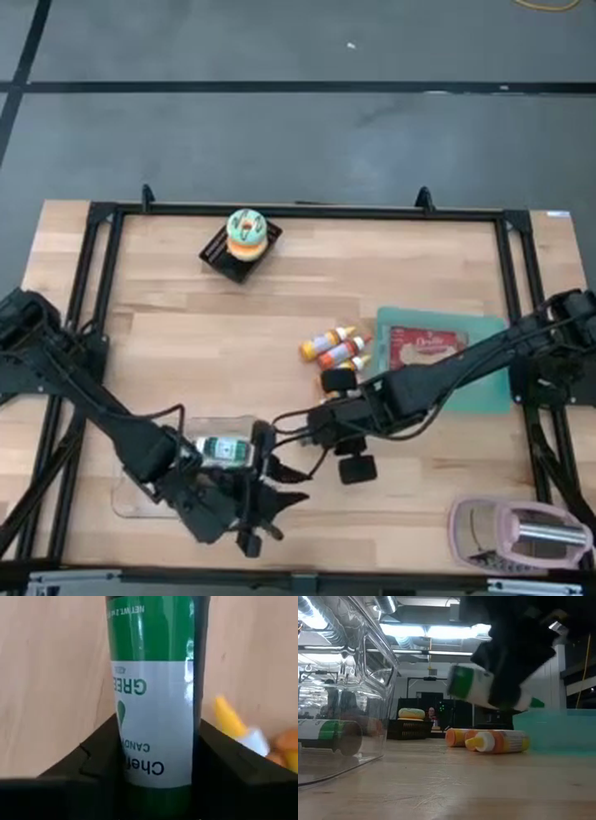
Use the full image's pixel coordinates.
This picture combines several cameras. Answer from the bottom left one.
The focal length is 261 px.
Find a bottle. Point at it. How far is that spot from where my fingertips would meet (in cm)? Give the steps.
Where the fingertips would meet: at (156, 724), depth ≈ 10.9 cm
Bottle: at (156, 690), depth ≈ 7.2 cm
Ahead = object depth - fingertip depth = 7.2 - 10.9 = -3.7 cm
Right of the fingertips ≈ -0.4 cm
Down from the fingertips ≈ -1.6 cm
Total distance = sqrt(ahead^2 + right^2 + down^2) = sqrt((-3.7)^2 + (-0.4)^2 + (-1.6)^2) = 4.1 cm
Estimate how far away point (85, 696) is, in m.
0.173
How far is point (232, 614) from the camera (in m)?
0.180
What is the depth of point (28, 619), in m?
0.176
